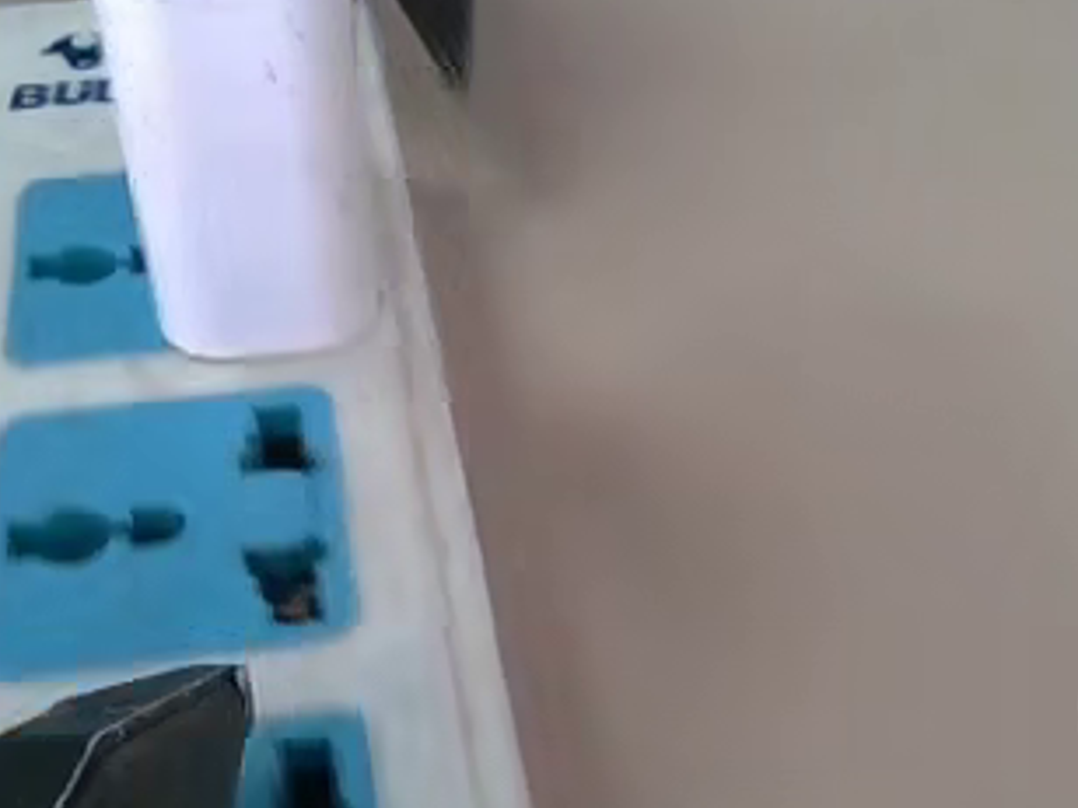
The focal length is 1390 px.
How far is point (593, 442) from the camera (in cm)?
18.5
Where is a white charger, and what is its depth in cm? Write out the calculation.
Pixel: (225, 43)
Endpoints: (105, 63), (353, 50)
Size in the image = sqrt((353 - 105)^2 + (63 - 50)^2) = 248 px
Actual size ≈ 2.2 cm
Depth = focal length * actual size / size in the image = 1390 * 2.2 / 248 = 12.3 cm
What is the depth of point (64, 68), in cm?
17.5
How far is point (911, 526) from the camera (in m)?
0.18
